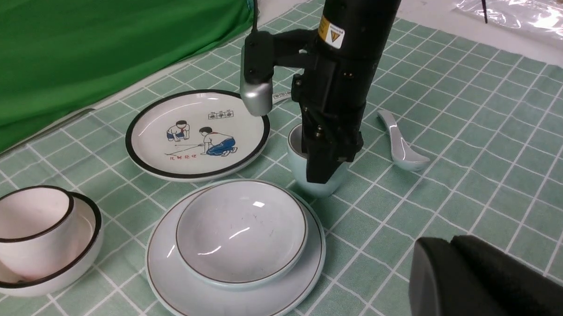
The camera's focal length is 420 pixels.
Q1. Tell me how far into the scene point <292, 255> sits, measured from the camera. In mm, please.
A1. 410

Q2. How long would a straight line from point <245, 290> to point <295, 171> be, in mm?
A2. 142

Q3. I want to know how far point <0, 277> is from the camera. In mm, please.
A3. 370

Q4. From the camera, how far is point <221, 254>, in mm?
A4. 433

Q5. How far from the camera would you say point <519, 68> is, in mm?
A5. 707

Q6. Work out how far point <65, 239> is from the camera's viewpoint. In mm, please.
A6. 381

